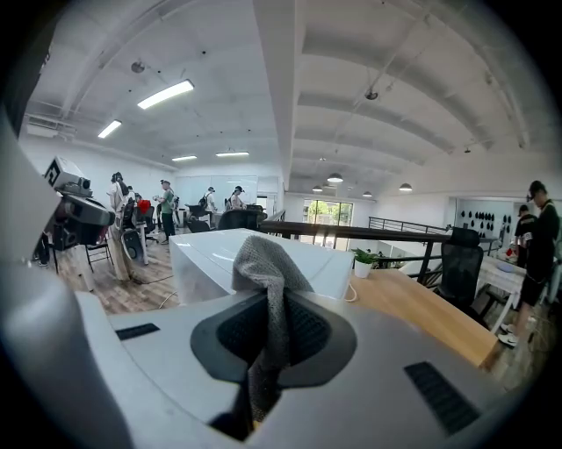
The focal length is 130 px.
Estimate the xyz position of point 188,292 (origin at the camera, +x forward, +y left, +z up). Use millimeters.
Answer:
(263, 216, -163)

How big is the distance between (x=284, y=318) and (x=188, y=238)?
39.4 centimetres

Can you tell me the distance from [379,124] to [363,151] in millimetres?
1523

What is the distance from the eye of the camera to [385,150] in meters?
3.552

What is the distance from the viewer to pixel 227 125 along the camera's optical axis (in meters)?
3.521

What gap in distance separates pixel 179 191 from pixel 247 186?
10.236 feet

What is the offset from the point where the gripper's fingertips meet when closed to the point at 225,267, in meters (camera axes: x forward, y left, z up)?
(0.113, 0.087, -0.024)

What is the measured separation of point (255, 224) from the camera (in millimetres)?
966

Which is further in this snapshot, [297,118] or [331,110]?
[297,118]

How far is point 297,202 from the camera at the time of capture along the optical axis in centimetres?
607.7

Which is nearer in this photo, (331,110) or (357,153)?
(331,110)

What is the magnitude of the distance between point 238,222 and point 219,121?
419.0 centimetres

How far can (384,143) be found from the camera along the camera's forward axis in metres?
3.203

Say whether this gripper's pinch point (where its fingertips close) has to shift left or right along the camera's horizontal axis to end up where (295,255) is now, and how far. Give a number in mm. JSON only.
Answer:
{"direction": "right", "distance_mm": 46}

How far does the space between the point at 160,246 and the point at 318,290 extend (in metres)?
4.041

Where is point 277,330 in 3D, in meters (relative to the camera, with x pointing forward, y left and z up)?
(0.088, 0.001, -0.083)

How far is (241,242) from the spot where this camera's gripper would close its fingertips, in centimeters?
29.1

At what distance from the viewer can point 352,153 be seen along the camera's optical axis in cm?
418.2

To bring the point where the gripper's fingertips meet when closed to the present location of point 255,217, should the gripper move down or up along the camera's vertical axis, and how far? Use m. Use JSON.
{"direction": "up", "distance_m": 0.105}

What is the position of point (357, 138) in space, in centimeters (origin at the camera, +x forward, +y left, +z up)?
(337.2, -243.6, 264.0)

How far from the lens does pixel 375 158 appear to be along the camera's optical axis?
13.608 feet

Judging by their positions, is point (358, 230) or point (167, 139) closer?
point (358, 230)

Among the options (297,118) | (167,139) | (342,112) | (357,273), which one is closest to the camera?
(357,273)

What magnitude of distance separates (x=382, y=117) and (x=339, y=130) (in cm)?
122.7

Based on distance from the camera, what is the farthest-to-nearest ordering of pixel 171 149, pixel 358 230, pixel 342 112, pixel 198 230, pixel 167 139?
pixel 171 149 > pixel 167 139 > pixel 342 112 > pixel 198 230 > pixel 358 230

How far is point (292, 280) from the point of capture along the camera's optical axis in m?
0.112

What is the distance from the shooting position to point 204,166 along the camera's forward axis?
489.9cm
